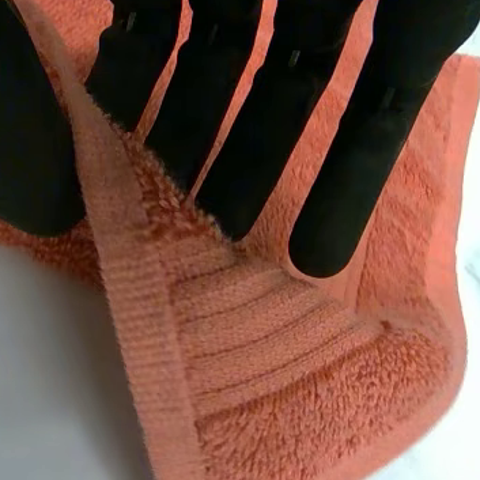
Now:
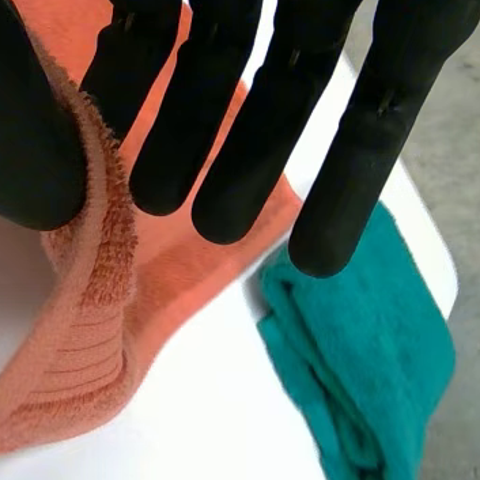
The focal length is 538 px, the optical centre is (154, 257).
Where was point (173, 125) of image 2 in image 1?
moved
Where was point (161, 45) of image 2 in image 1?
on the gripper
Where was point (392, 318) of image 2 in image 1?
out of view
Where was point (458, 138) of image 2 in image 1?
out of view
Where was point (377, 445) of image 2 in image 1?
out of view
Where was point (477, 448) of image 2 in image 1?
out of view
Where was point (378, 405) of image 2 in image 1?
out of view
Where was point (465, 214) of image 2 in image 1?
out of view
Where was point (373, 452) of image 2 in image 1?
out of view
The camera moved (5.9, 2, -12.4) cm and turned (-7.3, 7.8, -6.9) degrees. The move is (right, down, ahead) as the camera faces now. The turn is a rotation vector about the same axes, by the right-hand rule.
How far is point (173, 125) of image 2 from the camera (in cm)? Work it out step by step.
In image 1: it moved, so can't triangulate
Depth by eye ≈ 13.2 cm
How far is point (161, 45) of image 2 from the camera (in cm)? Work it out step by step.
In image 1: it moves with the camera, so can't triangulate
Depth by eye ≈ 12.8 cm
